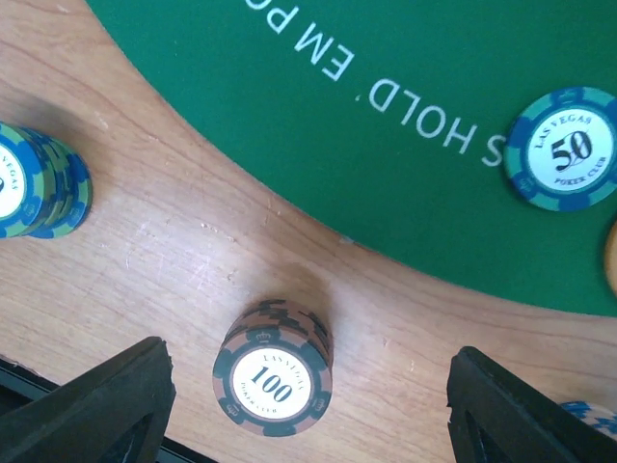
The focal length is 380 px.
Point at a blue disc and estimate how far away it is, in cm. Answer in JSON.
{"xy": [562, 142], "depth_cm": 12.2}
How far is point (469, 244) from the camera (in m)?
0.14
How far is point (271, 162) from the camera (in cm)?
13.6
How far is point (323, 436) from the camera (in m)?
0.16
